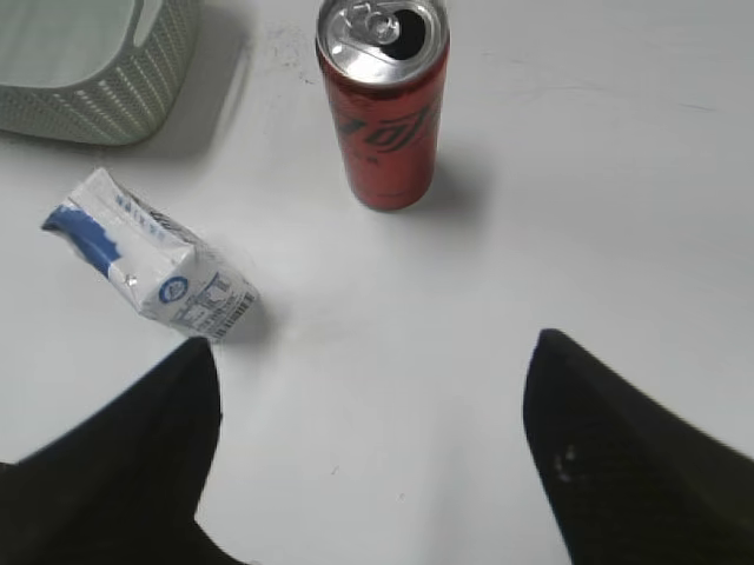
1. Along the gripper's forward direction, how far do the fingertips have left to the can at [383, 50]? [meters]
Estimated 0.146 m.
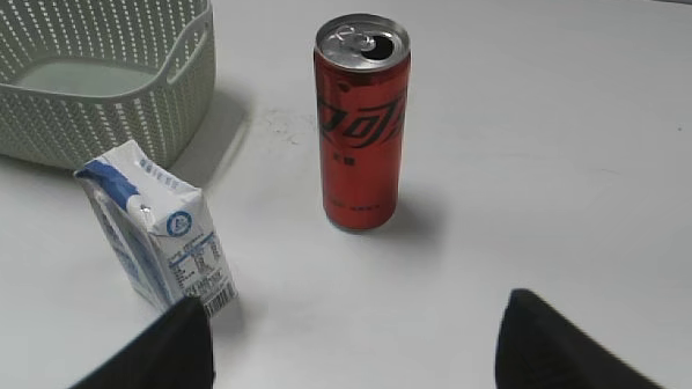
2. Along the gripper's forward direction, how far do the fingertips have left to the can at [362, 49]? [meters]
Estimated 0.226 m.
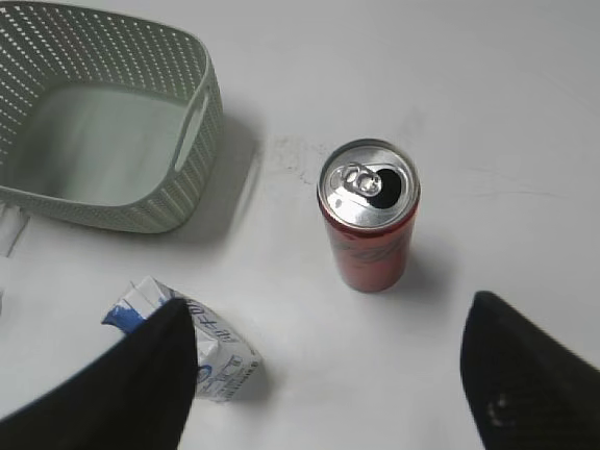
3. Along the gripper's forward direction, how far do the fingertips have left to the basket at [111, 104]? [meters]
Estimated 0.374 m.
